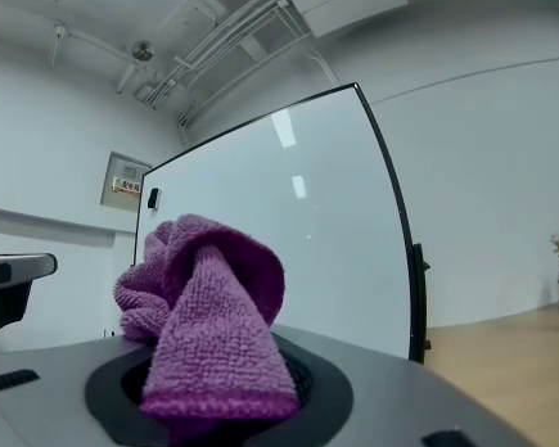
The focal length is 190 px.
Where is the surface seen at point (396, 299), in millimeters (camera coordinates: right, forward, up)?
(308, 472, -189)

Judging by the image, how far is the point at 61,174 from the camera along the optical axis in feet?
2.902

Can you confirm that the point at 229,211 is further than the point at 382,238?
Yes

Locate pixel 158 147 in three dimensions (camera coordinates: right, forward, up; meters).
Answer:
(-1.318, 1.810, 0.893)

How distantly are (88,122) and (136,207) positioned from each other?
981 mm

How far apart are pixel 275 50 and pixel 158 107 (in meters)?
1.495

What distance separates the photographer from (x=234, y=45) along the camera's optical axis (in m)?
1.475

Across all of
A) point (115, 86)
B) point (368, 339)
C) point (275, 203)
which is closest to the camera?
point (368, 339)

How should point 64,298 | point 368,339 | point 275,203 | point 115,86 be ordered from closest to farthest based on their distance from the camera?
point 368,339 → point 275,203 → point 64,298 → point 115,86

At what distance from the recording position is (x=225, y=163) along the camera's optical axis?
2.495ft

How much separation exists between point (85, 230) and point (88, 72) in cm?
173.4

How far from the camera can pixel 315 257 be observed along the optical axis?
56.9cm

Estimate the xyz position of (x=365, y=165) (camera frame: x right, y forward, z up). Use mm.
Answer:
(260, 572, 170)

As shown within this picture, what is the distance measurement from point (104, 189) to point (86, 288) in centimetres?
90.9

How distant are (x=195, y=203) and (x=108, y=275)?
134.8 cm

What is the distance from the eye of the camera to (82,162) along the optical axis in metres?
1.058

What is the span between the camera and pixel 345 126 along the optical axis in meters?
0.616

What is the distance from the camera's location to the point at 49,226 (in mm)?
837

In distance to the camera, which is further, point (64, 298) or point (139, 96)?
point (139, 96)

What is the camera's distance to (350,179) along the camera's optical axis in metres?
0.580

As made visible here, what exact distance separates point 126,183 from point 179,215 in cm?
123.7

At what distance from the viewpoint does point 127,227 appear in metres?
1.379
